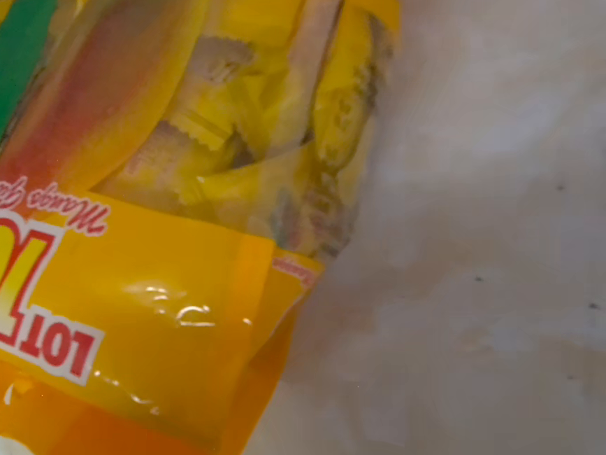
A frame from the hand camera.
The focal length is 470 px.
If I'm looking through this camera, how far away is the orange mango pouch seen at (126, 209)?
About 4.2 inches
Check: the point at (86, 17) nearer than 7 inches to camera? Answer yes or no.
Yes
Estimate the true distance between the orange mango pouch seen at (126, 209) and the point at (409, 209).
About 3.3 inches
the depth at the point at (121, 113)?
About 4.4 inches
